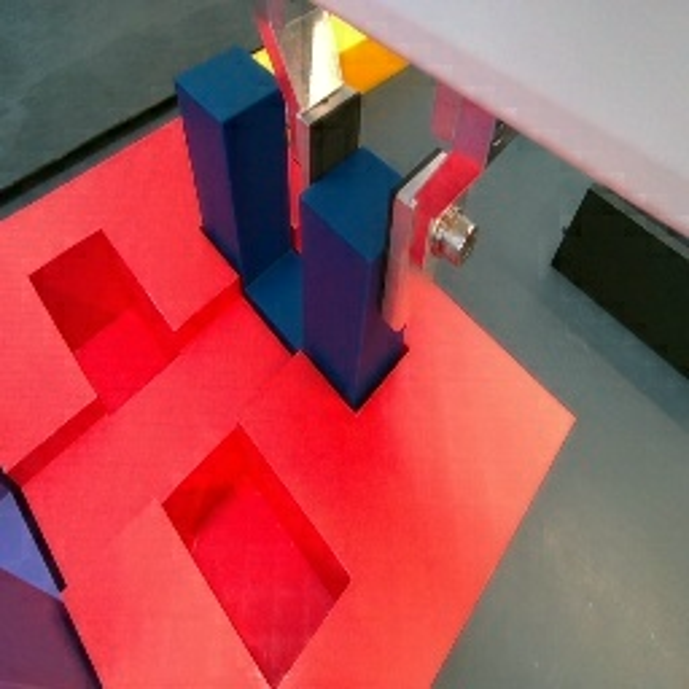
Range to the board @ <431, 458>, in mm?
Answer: Roughly 157 mm.
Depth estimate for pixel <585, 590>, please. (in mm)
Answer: Roughly 191 mm.
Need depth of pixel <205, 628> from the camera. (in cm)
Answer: Roughly 12.8 cm.
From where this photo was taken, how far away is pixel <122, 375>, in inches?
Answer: Roughly 8.4 in.
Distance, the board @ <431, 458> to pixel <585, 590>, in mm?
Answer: Roughly 100 mm.
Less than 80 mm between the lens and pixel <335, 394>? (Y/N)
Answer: N.
